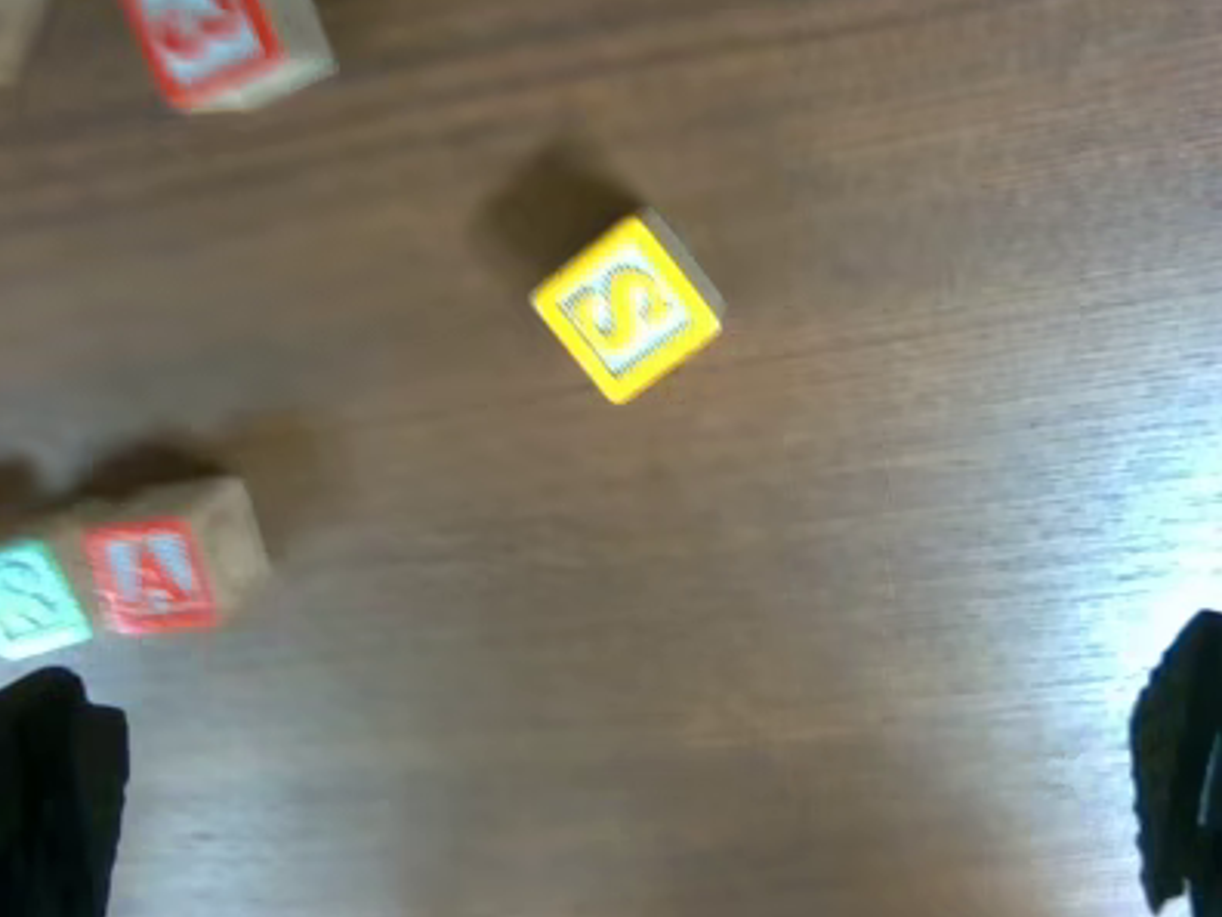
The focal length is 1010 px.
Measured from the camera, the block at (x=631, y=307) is 0.220 m away.
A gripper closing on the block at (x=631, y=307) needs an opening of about 0.033 m.
